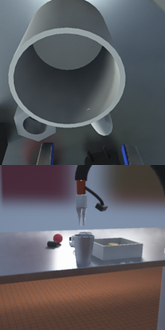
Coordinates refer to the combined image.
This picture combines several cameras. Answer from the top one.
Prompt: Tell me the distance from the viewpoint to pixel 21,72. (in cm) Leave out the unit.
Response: 15.3

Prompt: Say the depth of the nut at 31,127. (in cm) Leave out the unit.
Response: 24.0

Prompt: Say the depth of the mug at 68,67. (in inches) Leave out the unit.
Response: 8.4

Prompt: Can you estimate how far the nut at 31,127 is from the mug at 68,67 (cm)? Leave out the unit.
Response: 7.8

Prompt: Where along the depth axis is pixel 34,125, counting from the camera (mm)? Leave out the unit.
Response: 243

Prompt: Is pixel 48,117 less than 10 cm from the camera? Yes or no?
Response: no

